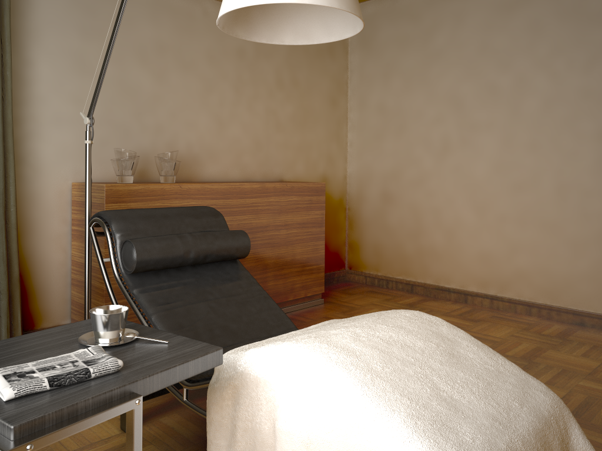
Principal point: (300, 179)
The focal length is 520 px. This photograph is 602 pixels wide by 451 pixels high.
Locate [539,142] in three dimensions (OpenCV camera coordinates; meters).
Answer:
(1.62, -0.25, 3.52)

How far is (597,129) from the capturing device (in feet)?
10.7

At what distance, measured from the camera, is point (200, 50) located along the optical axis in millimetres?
3546

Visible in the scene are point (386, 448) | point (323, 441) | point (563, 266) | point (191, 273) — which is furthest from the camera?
point (563, 266)

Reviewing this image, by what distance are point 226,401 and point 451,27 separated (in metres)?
3.37

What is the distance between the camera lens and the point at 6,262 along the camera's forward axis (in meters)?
2.42

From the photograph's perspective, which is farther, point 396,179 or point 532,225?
point 396,179

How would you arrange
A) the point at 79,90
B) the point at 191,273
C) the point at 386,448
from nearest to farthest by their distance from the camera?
the point at 386,448 → the point at 191,273 → the point at 79,90

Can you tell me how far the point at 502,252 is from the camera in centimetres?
370

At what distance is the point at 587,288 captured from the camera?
10.9 ft

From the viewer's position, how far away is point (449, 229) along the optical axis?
3.99m

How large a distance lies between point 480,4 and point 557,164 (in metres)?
1.29

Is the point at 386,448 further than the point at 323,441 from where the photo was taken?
No

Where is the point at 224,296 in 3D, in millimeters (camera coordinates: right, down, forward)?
(-309, 477, 2109)

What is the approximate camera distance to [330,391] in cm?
121

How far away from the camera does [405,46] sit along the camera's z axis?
14.0 ft

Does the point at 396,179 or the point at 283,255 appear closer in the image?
the point at 283,255

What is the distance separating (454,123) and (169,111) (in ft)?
6.91

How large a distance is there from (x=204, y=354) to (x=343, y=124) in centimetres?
355

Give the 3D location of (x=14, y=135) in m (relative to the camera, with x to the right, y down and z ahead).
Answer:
(-1.50, -0.23, 2.73)

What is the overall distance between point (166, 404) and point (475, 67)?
3064 mm

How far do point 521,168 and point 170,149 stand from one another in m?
2.40

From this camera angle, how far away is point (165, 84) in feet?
11.0
